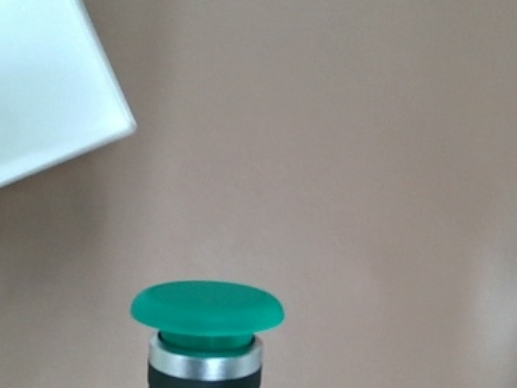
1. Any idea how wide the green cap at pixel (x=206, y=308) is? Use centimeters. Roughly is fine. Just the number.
4
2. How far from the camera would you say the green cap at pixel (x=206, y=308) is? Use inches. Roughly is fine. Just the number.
5
